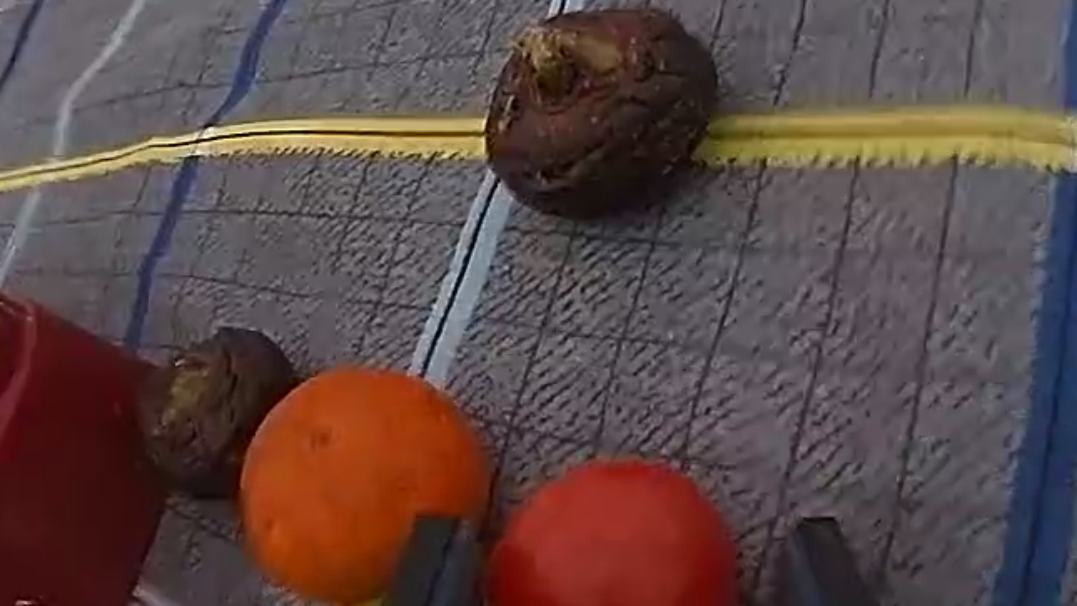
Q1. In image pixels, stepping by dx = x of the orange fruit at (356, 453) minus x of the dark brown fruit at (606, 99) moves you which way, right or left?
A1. Left

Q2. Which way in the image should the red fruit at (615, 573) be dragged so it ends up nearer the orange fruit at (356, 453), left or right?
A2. Left

